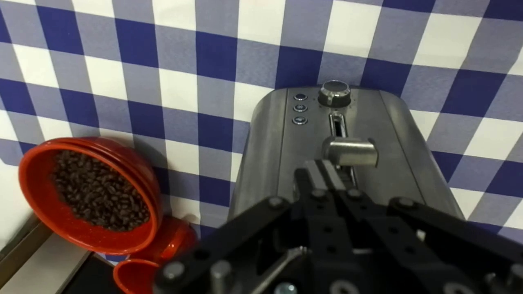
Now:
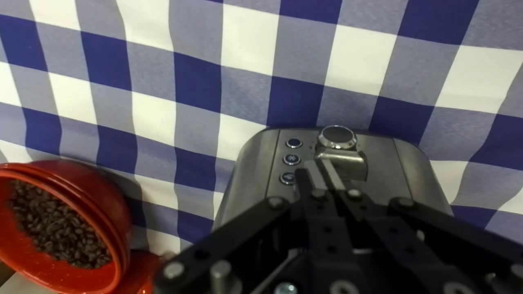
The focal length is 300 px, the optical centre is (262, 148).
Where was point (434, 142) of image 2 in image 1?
[412, 94]
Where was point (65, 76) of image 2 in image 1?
[100, 58]
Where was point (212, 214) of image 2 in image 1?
[230, 176]
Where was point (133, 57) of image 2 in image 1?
[161, 38]
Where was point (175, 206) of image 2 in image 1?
[197, 171]
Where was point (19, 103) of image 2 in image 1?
[57, 85]
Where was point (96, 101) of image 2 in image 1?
[127, 78]
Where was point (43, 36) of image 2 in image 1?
[81, 23]
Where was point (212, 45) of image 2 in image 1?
[230, 22]
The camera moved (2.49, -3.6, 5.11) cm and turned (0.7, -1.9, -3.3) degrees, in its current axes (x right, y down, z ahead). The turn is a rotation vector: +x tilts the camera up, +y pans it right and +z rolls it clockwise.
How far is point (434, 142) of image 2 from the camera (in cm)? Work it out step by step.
Same point in image 1: (412, 94)
Lens distortion: small
With the camera's turn undone = (412, 94) rotated by (-0.7, 1.9, 3.3) degrees = (427, 106)
Shift in y = 106 - 142 = -36 px
Pixels from centre = 106 - 148 = -42 px
Depth = (focal length × move down - pixels from centre × move ahead) / shift = (300 × (-3.6) - (-42) × 5.11) / (-36) = (-1080 - (-214.62)) / (-36) = -865.38 / (-36) = 24.0 cm
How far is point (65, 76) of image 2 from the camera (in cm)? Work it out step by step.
Same point in image 1: (100, 58)
Lens distortion: small
With the camera's turn undone = (100, 58) rotated by (-0.7, 1.9, 3.3) degrees = (118, 55)
Shift in x = 118 - 65 = 53 px
Pixels from centre = 118 - 262 = -144 px
Depth = (focal length × move right - pixels from centre × move ahead) / shift = (300 × 2.49 - (-144) × 5.11) / 53 = (747 - (-735.84)) / 53 = 1482.84 / 53 = 28.0 cm
